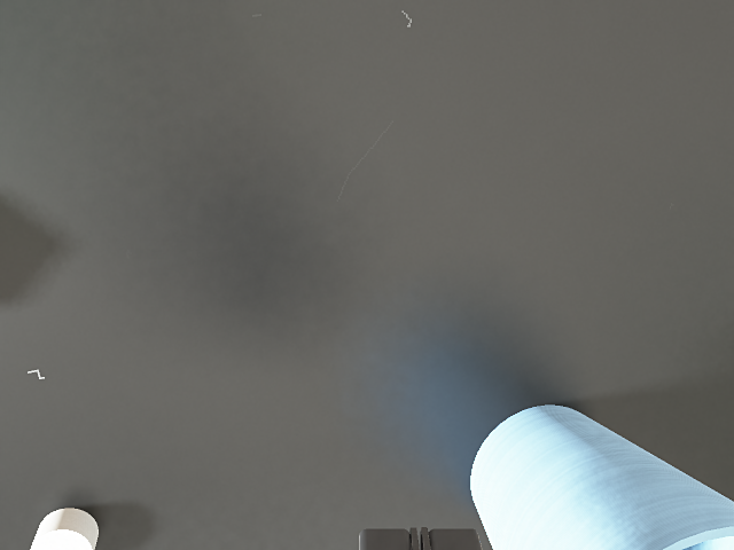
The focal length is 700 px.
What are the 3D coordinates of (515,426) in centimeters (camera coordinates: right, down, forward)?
(5.8, 6.0, 27.4)

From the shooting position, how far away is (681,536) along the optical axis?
0.182 meters

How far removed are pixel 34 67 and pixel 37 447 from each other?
129 mm

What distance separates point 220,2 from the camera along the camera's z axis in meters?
0.221

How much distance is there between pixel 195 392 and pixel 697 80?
220mm

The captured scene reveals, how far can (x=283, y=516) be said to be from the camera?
27.2cm

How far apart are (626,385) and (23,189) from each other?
9.43 inches

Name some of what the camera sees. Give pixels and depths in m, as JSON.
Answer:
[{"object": "cup", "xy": [588, 490], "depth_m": 0.216}, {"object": "cap", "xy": [67, 531], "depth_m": 0.240}]

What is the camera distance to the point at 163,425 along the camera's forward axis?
25.2 cm

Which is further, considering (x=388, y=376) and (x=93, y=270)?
(x=388, y=376)

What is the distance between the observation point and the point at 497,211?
0.259 meters

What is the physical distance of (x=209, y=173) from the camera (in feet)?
0.767

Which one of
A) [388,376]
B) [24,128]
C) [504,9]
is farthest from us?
[388,376]

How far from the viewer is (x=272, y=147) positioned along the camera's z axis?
0.774 feet

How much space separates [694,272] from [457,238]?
0.341 ft

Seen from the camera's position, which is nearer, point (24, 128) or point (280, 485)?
point (24, 128)

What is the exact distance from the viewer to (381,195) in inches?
9.77

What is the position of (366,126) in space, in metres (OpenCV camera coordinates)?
(0.000, -0.051, 0.241)
